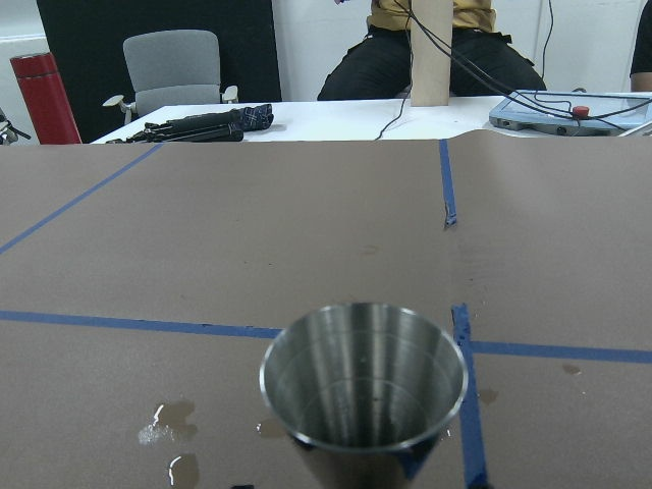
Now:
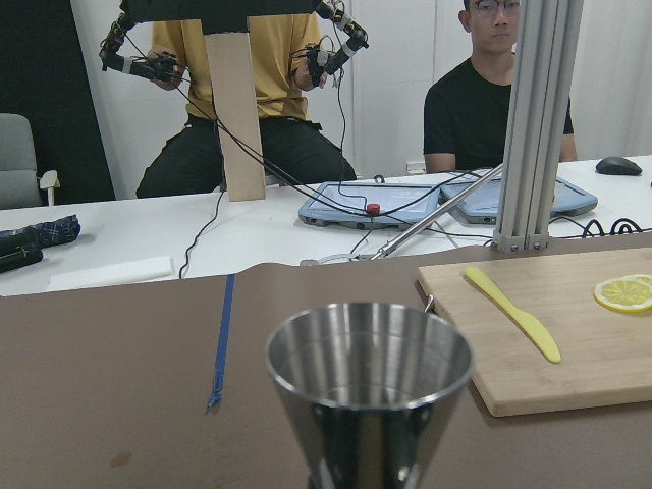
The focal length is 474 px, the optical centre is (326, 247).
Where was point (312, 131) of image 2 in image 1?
[501, 43]
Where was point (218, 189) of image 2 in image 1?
[398, 97]
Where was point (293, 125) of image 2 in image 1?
[481, 37]
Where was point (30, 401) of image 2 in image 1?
[274, 207]
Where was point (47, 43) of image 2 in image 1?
out of view
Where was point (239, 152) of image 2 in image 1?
[431, 49]
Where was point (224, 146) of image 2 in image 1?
[415, 44]
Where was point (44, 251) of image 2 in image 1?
[244, 133]
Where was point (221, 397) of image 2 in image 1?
[457, 221]
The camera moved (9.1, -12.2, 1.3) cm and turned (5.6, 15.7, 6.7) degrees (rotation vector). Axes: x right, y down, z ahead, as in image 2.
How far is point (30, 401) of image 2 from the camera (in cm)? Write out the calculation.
Same point in image 1: (274, 207)
Lens distortion: small
Without the rotation = (274, 207) rotated by (-5.6, -15.7, -6.7) degrees = (133, 267)
Disparity in y = 267 - 401 = -134 px
Pixels from centre = 267 - 247 = 20 px
Depth = (focal length * move down - pixels from centre * move ahead) / disparity = (474 * (-12.2) - 20 * 1.3) / (-134) = (-5782.8 - 26) / (-134) = -5808.8 / (-134) = 43.3 cm
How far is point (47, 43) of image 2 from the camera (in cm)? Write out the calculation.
Same point in image 1: out of view, so can't triangulate
Depth by eye: about 200.7 cm
